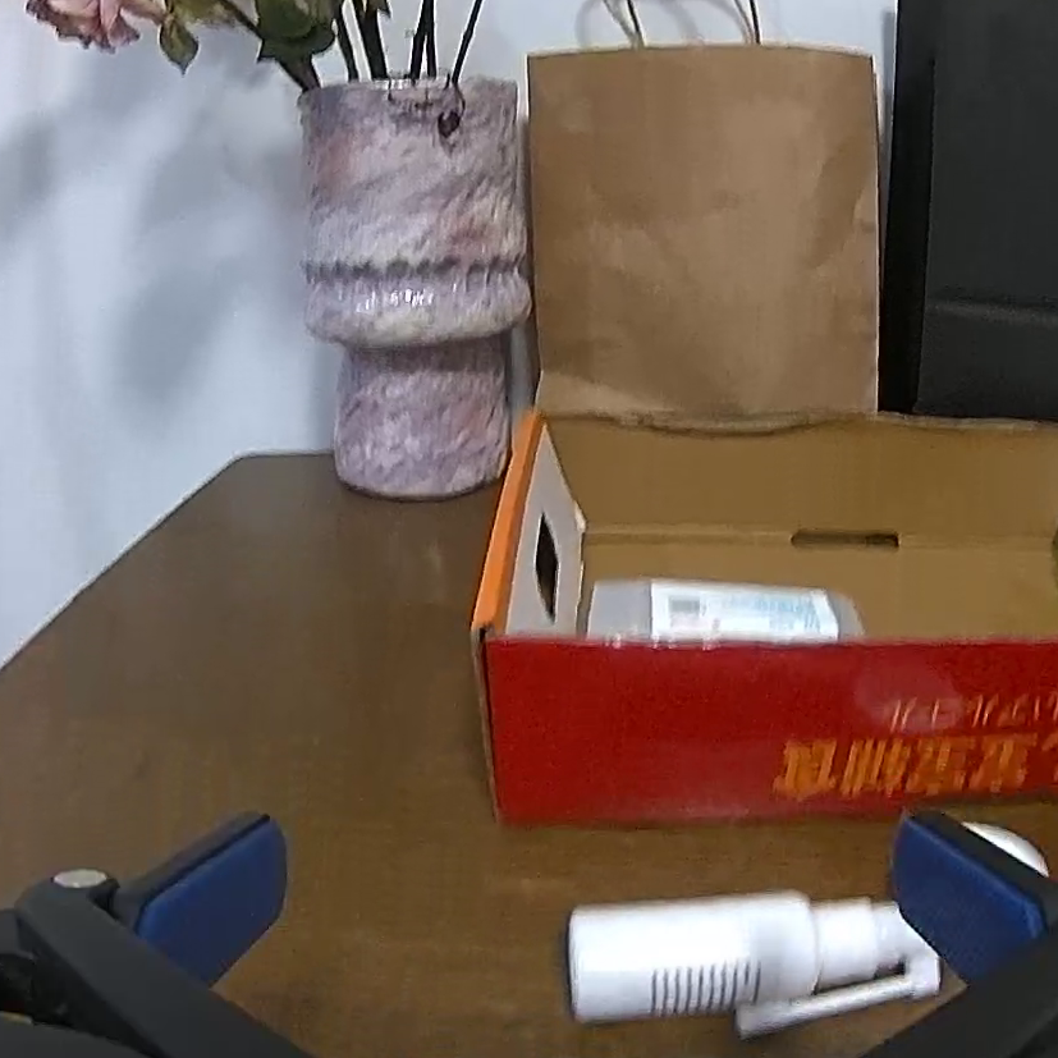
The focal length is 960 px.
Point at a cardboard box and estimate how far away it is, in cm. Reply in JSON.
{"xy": [970, 692], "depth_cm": 26.9}
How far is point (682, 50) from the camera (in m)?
0.48
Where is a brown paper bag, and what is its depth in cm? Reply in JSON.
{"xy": [708, 260], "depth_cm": 51.9}
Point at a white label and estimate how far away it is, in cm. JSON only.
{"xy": [678, 605], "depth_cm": 28.7}
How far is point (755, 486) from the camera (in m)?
0.48
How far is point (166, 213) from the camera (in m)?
0.60
